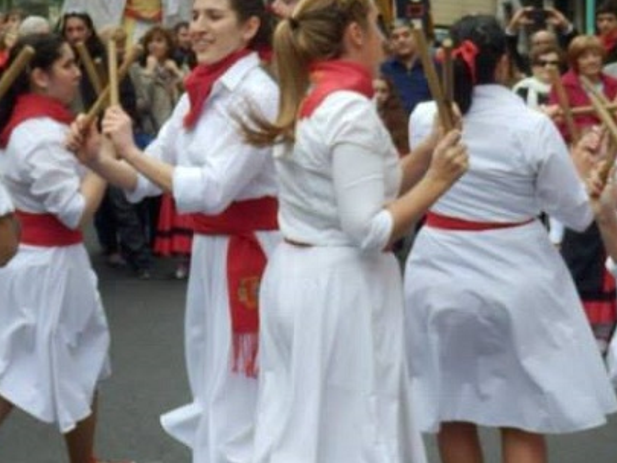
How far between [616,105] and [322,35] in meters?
1.07

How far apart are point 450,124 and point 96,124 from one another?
1357 mm

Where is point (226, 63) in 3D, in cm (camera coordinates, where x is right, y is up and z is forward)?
(-26, 53, 542)

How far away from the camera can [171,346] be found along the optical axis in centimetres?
1035

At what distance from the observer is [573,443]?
7.86 m

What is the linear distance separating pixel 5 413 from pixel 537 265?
2135 millimetres

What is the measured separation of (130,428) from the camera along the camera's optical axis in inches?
322

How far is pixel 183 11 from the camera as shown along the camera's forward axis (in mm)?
11129

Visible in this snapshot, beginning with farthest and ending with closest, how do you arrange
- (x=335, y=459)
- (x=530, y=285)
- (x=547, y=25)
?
(x=547, y=25) > (x=530, y=285) > (x=335, y=459)

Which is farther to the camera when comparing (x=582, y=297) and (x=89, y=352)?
(x=582, y=297)

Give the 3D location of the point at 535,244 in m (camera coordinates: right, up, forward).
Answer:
(0.75, -0.04, 5.74)

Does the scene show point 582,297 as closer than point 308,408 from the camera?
No

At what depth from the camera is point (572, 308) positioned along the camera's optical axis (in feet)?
19.0

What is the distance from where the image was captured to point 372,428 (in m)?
4.66

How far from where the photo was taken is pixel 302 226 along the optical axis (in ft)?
15.5

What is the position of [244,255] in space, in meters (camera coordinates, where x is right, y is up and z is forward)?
(-0.20, -0.07, 5.36)

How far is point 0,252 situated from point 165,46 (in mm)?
9582

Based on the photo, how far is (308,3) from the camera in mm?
4771

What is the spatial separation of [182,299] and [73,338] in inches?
229

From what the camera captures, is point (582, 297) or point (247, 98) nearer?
point (247, 98)

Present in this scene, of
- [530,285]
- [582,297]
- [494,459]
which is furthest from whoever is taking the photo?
[582,297]

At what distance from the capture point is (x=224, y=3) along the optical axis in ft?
17.9

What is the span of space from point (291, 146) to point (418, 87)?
19.8 feet
